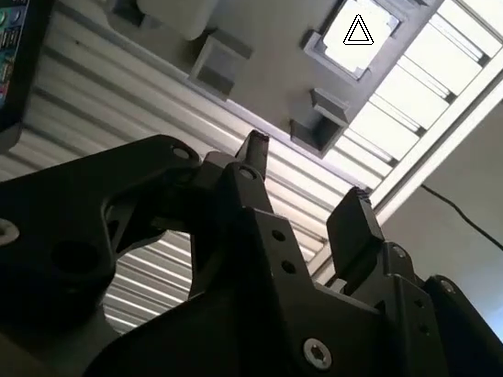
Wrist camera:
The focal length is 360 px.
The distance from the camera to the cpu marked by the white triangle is 27.9 cm.
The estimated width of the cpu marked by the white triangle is 4.3 cm.
